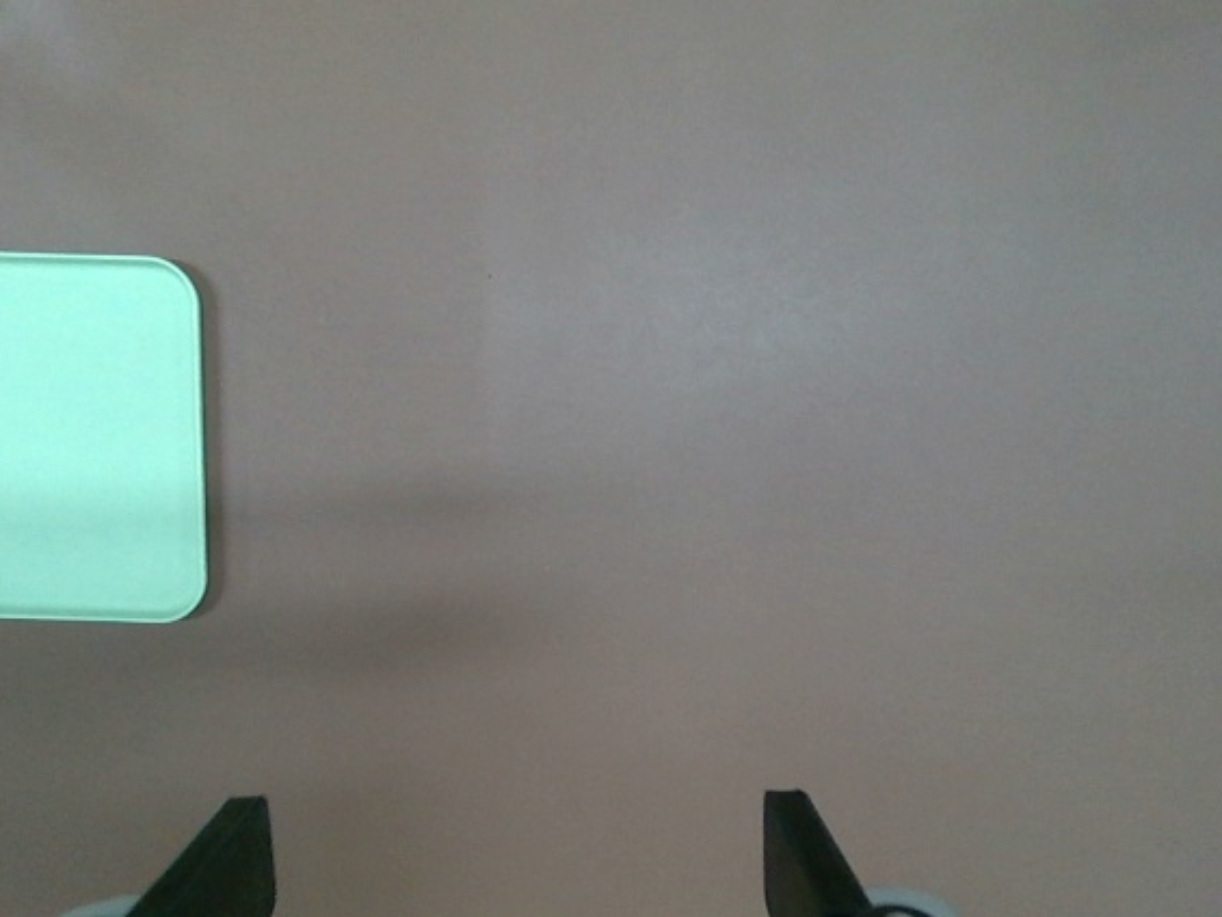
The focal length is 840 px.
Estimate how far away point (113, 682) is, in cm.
63.7
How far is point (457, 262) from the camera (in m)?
0.59
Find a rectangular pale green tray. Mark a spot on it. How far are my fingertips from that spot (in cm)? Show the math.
Where the fingertips would meet: pixel (519, 805), depth ≈ 16.4 cm
Rectangular pale green tray: pixel (37, 377), depth ≈ 60.3 cm
Ahead = object depth - fingertip depth = 60.3 - 16.4 = 43.9 cm
Right of the fingertips ≈ -37.9 cm
Down from the fingertips ≈ -15.0 cm
Straight-line distance = sqrt(ahead^2 + right^2 + down^2) = sqrt(43.9^2 + (-37.9)^2 + (-15.0)^2) = 59.9 cm
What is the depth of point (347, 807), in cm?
65.0
